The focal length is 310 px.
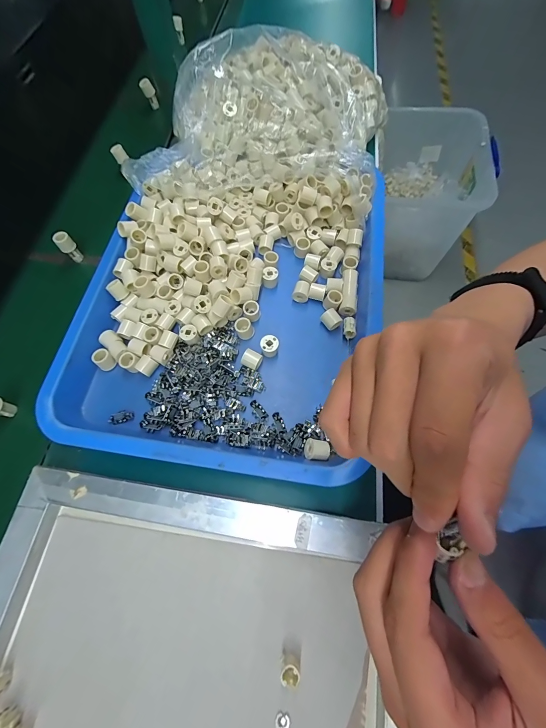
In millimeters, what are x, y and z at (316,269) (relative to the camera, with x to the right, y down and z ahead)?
(55, -119, 392)

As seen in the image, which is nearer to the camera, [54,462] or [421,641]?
[421,641]

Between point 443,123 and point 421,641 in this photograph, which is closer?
point 421,641

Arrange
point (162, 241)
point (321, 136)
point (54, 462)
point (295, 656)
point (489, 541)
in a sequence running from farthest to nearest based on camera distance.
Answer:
point (321, 136)
point (162, 241)
point (54, 462)
point (295, 656)
point (489, 541)

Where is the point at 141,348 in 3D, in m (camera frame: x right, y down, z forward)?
(-0.151, -0.017, 0.358)

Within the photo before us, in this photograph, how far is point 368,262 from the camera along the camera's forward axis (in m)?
0.38

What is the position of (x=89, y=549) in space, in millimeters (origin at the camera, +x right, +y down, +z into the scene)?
(-184, 187, 314)

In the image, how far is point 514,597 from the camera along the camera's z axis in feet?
0.98

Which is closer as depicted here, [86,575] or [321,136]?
[86,575]

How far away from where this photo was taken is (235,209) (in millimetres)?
432

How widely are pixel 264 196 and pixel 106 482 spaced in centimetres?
39.2

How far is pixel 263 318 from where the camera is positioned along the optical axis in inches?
14.88

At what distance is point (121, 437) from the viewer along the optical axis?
11.79 inches

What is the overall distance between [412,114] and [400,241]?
50.0 cm

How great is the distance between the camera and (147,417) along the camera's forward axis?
0.34m

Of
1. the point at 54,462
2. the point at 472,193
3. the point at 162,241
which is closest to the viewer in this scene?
the point at 54,462

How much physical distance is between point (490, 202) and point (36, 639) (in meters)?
1.31

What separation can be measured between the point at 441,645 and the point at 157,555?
28.1 centimetres

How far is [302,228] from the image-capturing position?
408mm

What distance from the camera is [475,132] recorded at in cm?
107.5

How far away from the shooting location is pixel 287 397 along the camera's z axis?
13.37 inches

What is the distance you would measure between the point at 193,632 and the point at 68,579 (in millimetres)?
130

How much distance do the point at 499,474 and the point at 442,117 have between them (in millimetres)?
1465
